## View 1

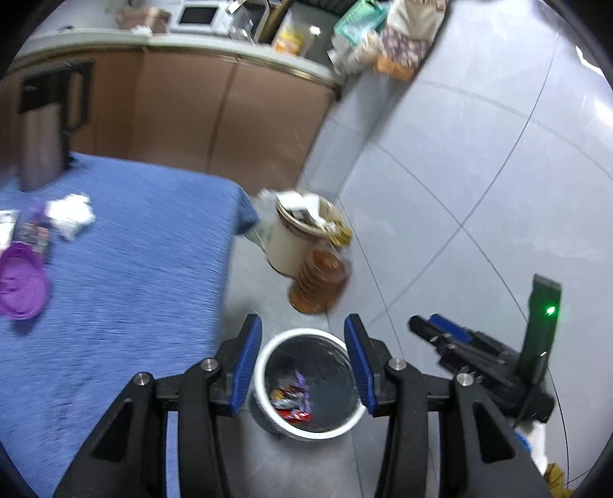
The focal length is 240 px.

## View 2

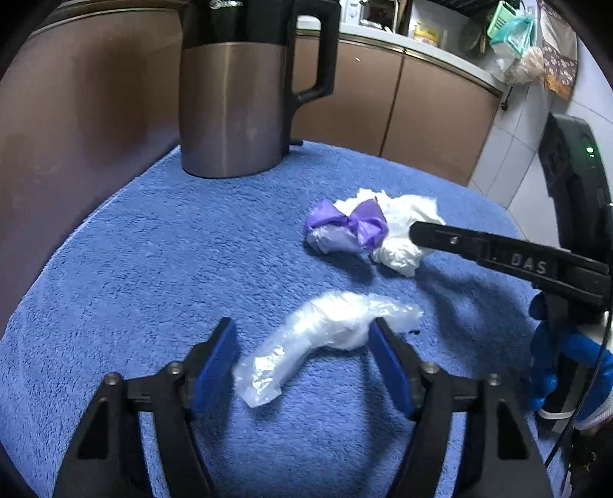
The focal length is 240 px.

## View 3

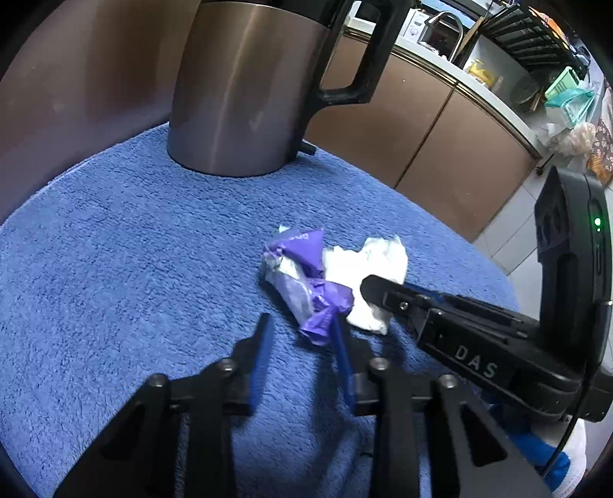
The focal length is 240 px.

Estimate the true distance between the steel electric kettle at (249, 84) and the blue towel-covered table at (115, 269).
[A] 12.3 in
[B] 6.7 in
[B]

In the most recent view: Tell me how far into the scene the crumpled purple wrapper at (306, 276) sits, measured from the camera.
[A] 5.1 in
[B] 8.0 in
[A]

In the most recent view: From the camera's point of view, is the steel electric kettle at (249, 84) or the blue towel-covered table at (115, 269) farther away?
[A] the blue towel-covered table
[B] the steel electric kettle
[B]

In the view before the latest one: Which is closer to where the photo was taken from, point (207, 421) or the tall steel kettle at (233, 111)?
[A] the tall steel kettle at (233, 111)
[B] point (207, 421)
[B]

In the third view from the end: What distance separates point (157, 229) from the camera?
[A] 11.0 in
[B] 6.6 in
[A]

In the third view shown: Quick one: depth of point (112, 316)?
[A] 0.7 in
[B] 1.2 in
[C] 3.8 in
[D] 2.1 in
[C]

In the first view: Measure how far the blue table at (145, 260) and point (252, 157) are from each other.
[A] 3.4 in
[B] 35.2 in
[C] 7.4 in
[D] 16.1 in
[B]

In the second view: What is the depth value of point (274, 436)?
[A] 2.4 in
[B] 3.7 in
[B]

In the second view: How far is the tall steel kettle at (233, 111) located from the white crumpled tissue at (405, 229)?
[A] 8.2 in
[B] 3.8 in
[A]

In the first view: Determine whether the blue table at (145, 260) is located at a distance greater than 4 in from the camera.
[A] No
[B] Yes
[B]

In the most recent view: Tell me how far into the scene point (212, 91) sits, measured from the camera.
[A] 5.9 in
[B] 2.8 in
[A]

